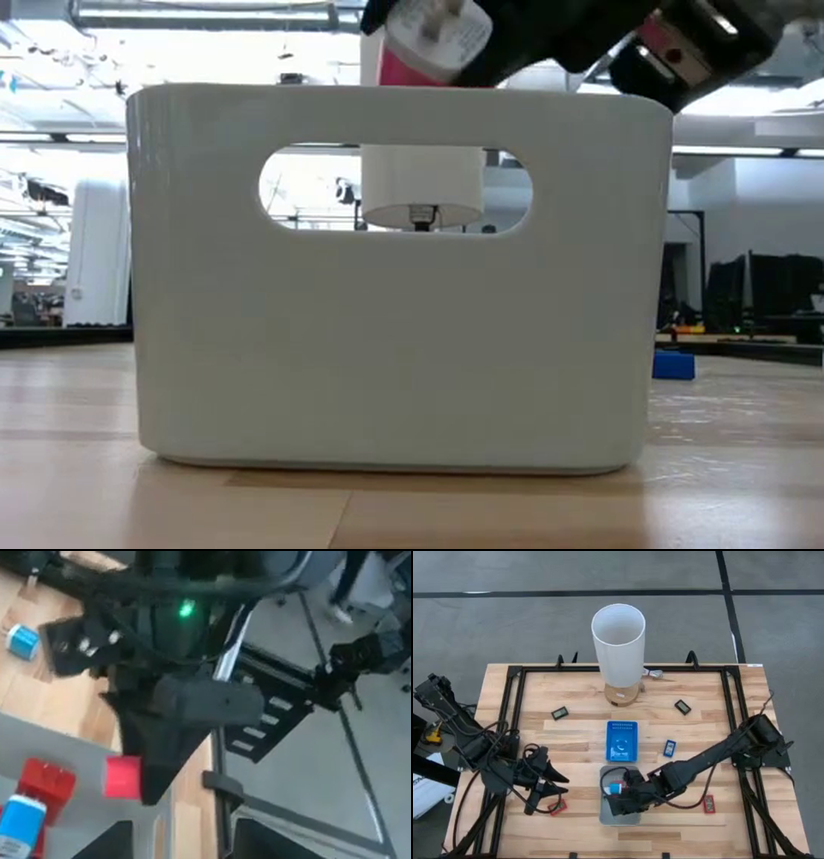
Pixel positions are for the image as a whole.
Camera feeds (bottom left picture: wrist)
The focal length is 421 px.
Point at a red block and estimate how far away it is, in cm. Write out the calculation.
Pixel: (43, 781)
Opposite edges: (18, 780), (67, 802)
Span in pixels = sqrt((67 - 18)**2 + (802 - 780)**2) = 54 px
True span ~ 4.6 cm
Distance = focal length * true span / span in pixels = 421 * 4.6 / 54 = 35.9 cm
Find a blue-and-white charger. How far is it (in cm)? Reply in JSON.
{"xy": [16, 828], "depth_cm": 32.2}
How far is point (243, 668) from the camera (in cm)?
75.2
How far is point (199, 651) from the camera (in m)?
0.261
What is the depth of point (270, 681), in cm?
76.6
